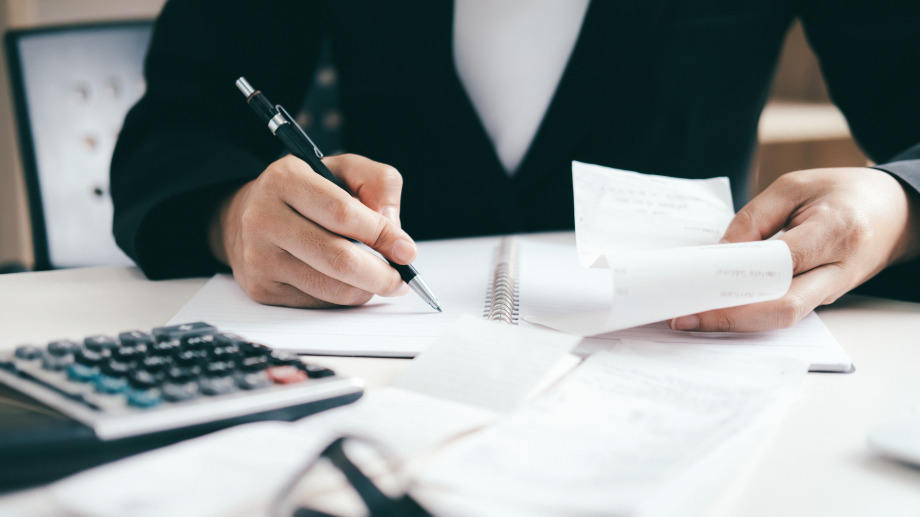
What length does the spiral notebook have?
A) 410 mm B) 135 mm C) 235 mm
=> A) 410 mm
In the actual world, the spiral notebook at 482,292 is how far from the spiral wire binding at 504,285?
A) 131 mm B) 82 mm C) 51 mm D) 32 mm
=> D) 32 mm
